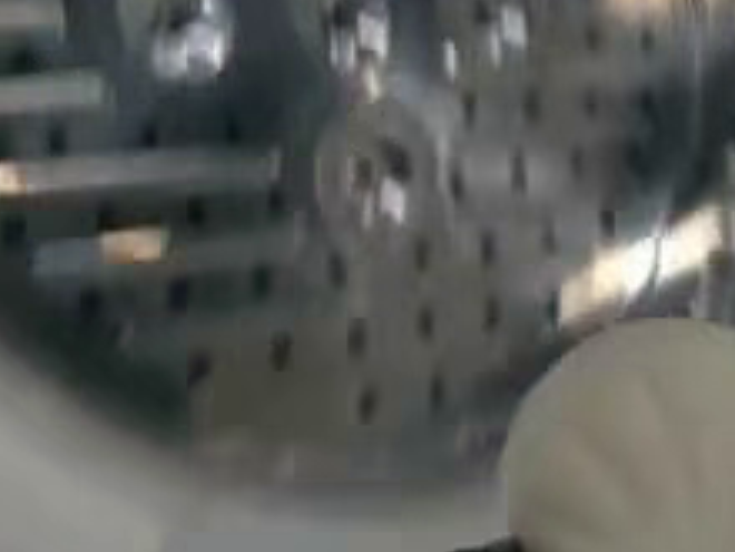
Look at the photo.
Distance from the surface at (576, 255) to the surface at (71, 463)? Measure in centimetres. Answer: Approx. 22.8 cm.
What depth would a depth sensor at the camera report for the perforated tray located at (265, 48)? Measure in centimetres. Answer: Approx. 38.2 cm.
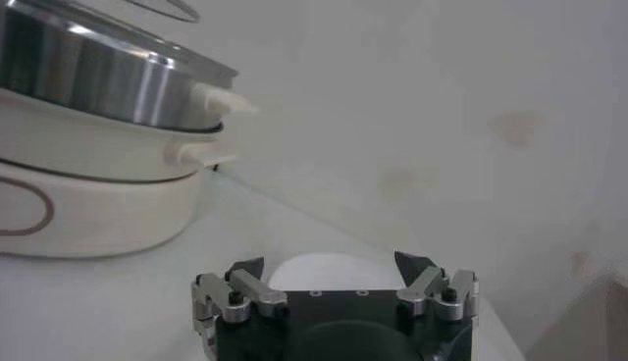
Distance from the plate located at (324, 278) to the surface at (66, 131)? Measure in centimetres. Answer: Approx. 32.7 cm.
What depth would a depth sensor at the camera report for the plate located at (324, 278)? Measure in centimetres. Answer: Approx. 44.0 cm.
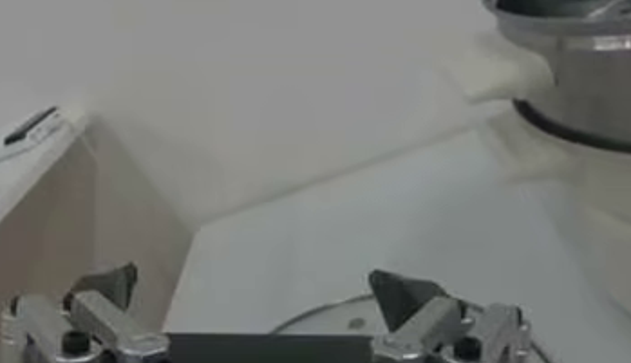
Distance from the surface at (333, 96) to the surface at (53, 94)? Measure in centimetres. Answer: Approx. 36.0 cm.
What depth would a depth sensor at the camera report for the surface at (194, 136)? Measure in centimetres. Answer: Approx. 74.9 cm.
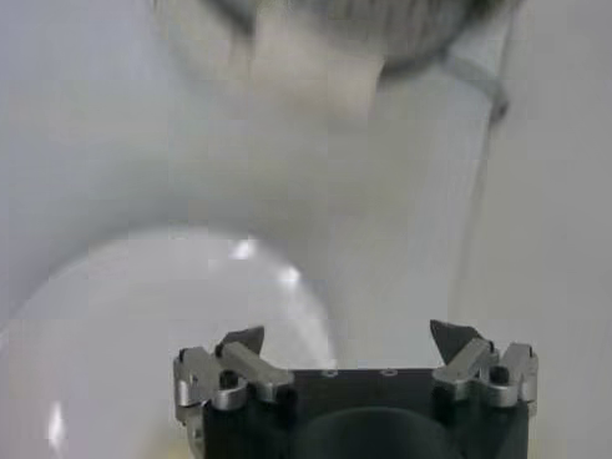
Distance from the surface at (112, 150) to the plate located at (116, 324)? Measure in centimetres. Answer: Approx. 16.2 cm.
What depth would a depth sensor at the camera report for the surface at (28, 201)? Measure in centimetres. Answer: Approx. 37.0 cm.
